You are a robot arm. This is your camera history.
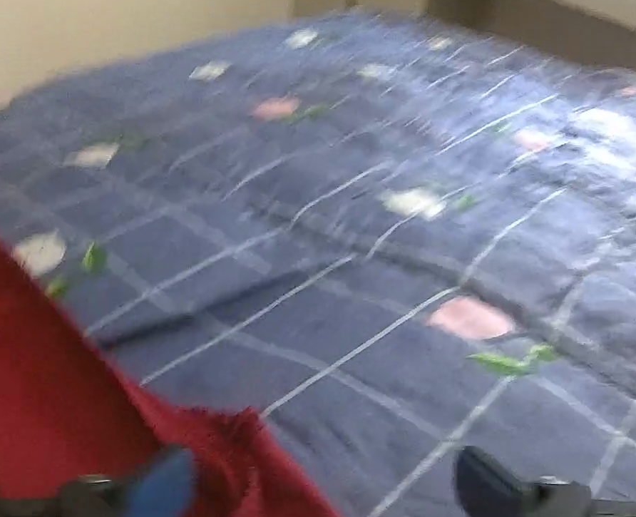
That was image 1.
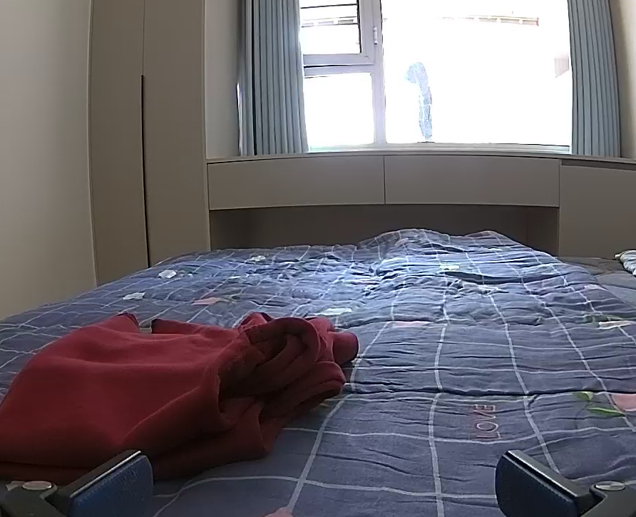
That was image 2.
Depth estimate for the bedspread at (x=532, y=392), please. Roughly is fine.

15 inches

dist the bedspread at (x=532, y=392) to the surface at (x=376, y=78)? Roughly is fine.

94 inches

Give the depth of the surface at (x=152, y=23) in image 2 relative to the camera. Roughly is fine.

80 inches

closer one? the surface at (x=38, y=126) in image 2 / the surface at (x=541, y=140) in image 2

the surface at (x=38, y=126) in image 2

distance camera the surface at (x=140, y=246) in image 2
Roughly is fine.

84 inches

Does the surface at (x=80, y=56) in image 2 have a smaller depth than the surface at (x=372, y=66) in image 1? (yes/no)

no

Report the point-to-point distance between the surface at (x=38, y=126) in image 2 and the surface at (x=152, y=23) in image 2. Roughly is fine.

26 inches

